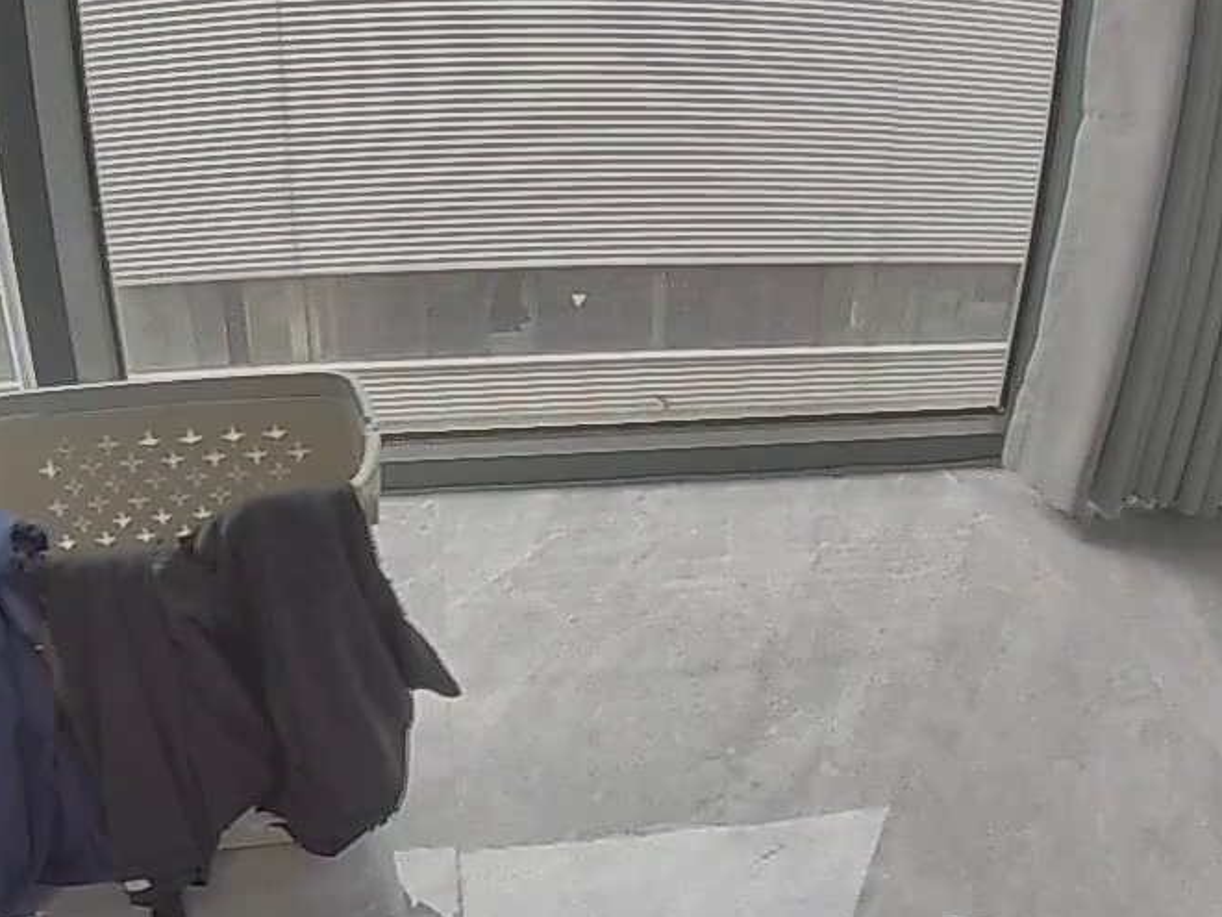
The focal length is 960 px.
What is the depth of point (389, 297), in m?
1.37
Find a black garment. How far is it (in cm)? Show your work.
Position in the image: (326, 643)
Opposite edges: (254, 690), (421, 635)
Size in pixels = √((421 - 254)² + (690 - 635)²) = 176 px
Physical size ≈ 12.6 cm
Distance = focal length · physical size / size in pixels = 960 · 12.6 / 176 = 68.7 cm
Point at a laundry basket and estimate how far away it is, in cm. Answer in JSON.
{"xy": [117, 465], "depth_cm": 88.0}
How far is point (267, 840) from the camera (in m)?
0.80
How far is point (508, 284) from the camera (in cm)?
137.7
